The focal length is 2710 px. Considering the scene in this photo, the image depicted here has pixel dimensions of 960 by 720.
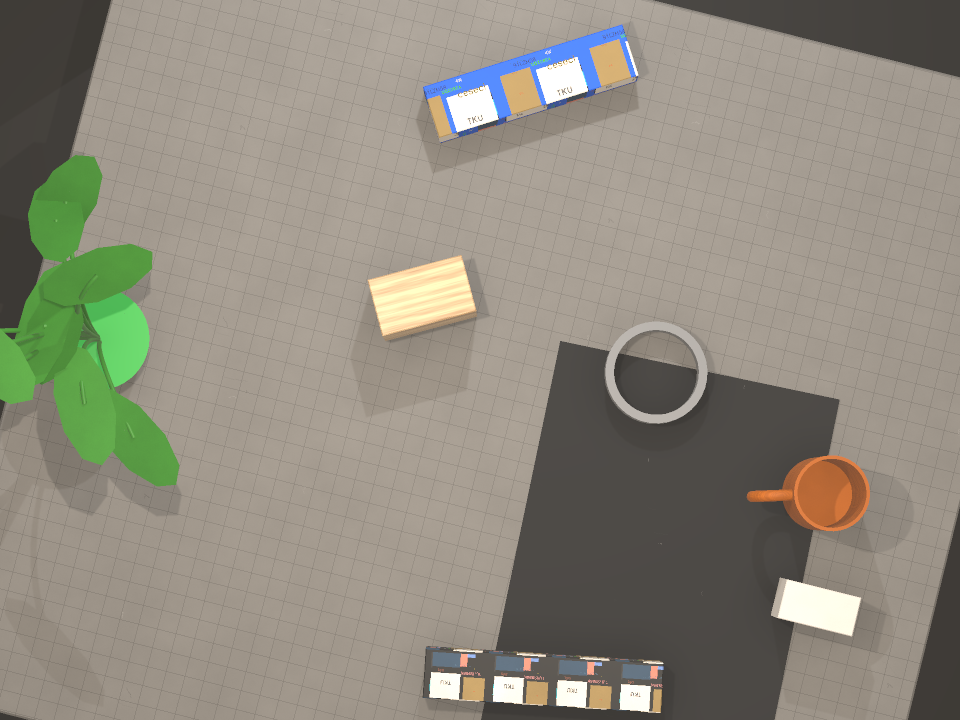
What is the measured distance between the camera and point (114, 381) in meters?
2.373

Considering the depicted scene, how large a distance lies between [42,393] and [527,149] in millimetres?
492

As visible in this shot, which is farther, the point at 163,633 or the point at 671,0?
the point at 671,0

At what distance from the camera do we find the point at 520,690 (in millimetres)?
2397

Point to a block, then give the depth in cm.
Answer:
[422, 298], 238.6 cm

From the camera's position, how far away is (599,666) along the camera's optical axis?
2398mm

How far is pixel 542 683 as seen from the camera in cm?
239.8

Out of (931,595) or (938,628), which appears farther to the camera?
(938,628)

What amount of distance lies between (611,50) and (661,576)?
474 millimetres

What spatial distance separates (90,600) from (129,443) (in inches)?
8.30

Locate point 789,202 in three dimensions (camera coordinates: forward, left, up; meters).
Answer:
(2.461, -0.281, 0.143)

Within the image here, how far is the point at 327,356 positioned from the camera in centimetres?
245.5

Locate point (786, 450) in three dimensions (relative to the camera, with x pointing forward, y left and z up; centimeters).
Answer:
(244.7, -27.7, -8.2)

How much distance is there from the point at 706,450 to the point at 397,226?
34.5 cm

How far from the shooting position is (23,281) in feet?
10.282

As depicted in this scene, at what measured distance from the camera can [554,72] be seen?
7.967 feet

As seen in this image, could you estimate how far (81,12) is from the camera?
3.151 metres
